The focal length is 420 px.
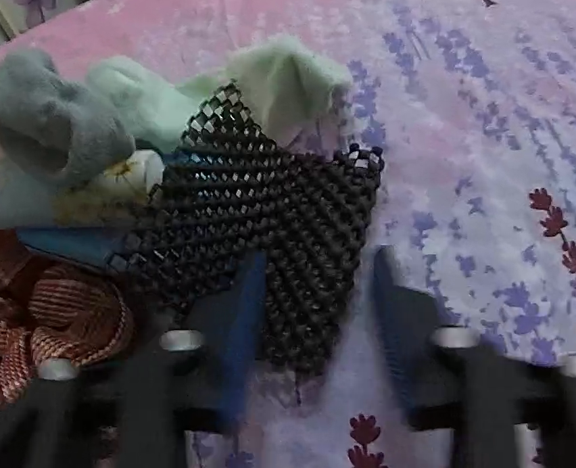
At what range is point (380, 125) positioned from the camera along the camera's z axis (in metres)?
0.16

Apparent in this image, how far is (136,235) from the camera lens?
12.7 cm

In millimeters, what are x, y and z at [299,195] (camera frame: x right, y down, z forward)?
(4, -13, 138)

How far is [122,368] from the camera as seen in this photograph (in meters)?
0.07

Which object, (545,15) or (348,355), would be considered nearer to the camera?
(348,355)

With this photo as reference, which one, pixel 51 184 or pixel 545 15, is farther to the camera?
pixel 545 15

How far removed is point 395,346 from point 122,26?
12.13 inches

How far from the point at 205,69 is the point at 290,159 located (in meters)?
0.10

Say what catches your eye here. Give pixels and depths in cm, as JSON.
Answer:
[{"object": "mint green sock", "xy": [279, 75], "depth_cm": 15.6}]

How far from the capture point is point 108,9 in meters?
0.31

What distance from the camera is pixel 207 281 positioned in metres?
0.12

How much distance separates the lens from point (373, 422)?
112 mm

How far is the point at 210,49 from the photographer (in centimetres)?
22.4

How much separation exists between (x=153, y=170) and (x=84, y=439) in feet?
0.28

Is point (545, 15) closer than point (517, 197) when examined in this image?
No

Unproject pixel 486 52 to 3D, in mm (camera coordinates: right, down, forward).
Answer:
(95, -84, 169)

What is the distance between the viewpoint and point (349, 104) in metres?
0.17

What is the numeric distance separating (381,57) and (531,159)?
0.291 ft
